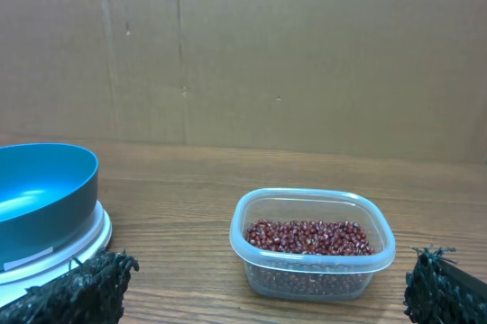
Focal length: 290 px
Question: The bowl @ (41,174) should sit in the middle of the final image. Adding canvas is not allowed, only trimming: which side, left or right?
Answer: Right.

Question: Moving sideways at a steady speed, the white scale @ (37,270) would exit the picture quickest by heading which way, left or right?
Answer: Left.

